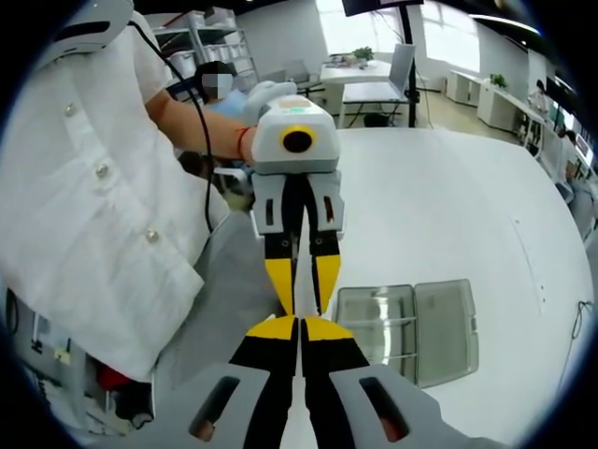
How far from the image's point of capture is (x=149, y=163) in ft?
0.53

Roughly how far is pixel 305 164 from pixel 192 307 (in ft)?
0.71

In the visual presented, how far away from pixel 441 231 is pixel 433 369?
0.888 feet

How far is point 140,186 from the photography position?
0.15 meters

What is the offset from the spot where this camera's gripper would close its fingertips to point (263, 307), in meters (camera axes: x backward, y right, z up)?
(-0.177, -0.062, -0.066)

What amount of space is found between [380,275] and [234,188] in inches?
43.31

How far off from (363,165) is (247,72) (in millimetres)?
3055

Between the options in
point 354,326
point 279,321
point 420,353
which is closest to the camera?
point 279,321

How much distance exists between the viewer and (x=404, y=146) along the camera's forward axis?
53.6 cm

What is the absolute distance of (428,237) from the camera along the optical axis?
335 millimetres

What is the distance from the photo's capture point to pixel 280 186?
17.7 centimetres

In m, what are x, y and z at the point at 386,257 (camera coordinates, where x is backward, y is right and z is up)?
(-0.335, 0.159, -0.052)

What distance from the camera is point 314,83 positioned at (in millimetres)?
2725

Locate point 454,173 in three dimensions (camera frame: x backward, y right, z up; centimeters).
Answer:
(-42.0, 44.3, 15.9)

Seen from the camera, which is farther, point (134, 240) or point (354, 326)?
point (354, 326)

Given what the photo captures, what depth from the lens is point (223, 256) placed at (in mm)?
264

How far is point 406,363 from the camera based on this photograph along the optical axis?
20.7 centimetres

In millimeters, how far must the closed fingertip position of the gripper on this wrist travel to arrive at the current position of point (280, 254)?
54

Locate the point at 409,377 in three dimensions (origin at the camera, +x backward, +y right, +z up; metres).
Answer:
(-0.182, 0.151, -0.203)

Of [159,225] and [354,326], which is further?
[354,326]

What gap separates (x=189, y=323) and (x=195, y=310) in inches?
0.80

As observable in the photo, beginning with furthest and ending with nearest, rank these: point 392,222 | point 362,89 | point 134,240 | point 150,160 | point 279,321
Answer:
point 362,89, point 392,222, point 150,160, point 134,240, point 279,321

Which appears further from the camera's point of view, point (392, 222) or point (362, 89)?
point (362, 89)

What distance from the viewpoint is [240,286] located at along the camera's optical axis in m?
0.28

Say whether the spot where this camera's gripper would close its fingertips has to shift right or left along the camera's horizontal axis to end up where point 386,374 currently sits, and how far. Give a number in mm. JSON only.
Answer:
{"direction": "right", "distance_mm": 26}

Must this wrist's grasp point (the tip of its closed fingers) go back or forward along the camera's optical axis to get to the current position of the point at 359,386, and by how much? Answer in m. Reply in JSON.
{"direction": "back", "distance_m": 0.079}

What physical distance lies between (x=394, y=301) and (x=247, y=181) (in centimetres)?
90.2
